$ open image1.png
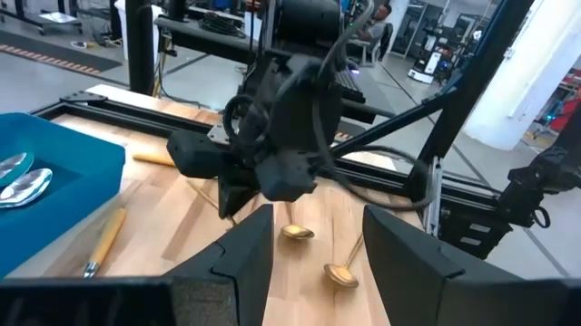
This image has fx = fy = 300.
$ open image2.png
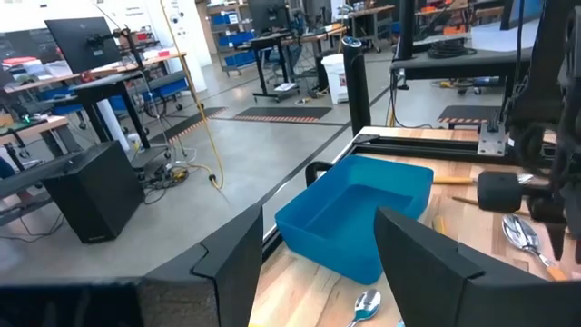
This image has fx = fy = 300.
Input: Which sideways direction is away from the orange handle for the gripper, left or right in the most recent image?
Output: left
